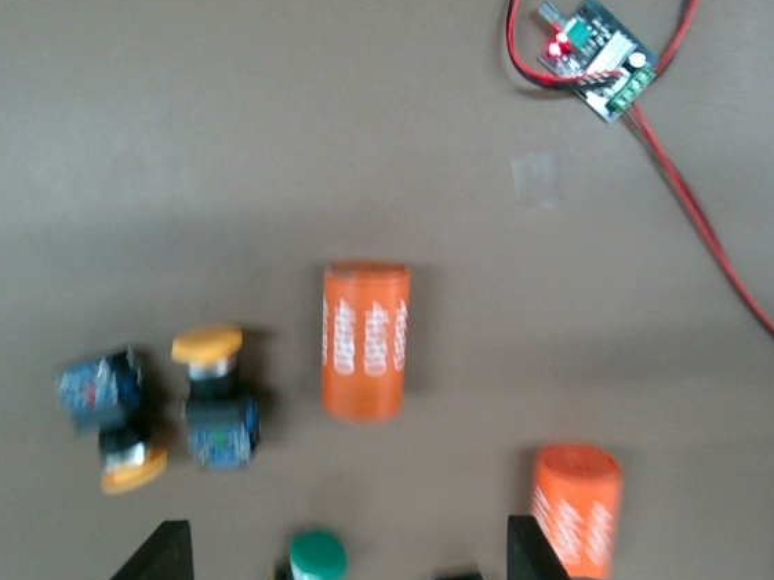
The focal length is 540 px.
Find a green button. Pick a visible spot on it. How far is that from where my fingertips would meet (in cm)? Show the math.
Where the fingertips would meet: at (352, 530), depth ≈ 16.4 cm
Green button: at (313, 569), depth ≈ 32.9 cm
Ahead = object depth − fingertip depth = 32.9 − 16.4 = 16.5 cm
Right of the fingertips ≈ -3.4 cm
Down from the fingertips ≈ 8.7 cm
Distance = √(ahead² + right² + down²) = √(16.5² + (-3.4)² + 8.7²) = 19.0 cm
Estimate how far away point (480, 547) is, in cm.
35.5
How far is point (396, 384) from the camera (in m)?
0.29
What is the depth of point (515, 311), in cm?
30.8
